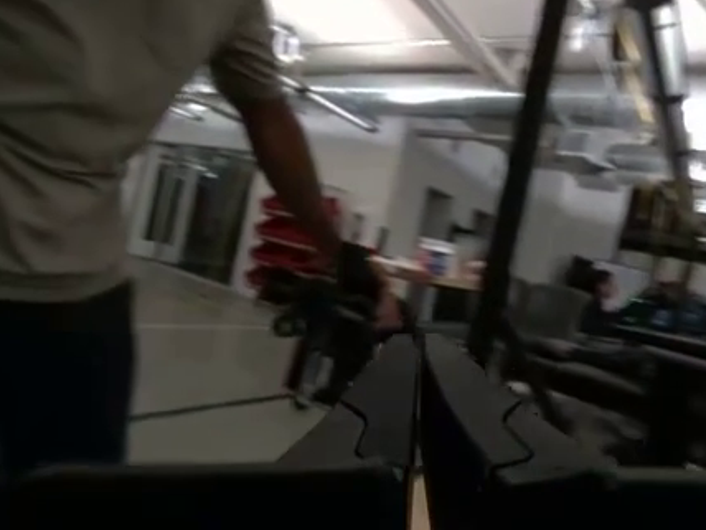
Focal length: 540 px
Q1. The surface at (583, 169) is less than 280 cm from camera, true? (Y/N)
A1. N

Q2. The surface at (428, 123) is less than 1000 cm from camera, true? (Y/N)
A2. Y

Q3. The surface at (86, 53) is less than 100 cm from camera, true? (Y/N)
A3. Y

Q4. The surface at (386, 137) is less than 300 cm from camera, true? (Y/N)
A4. N

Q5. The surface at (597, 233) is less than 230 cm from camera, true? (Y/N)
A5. N

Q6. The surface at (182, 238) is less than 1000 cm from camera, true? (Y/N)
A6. Y

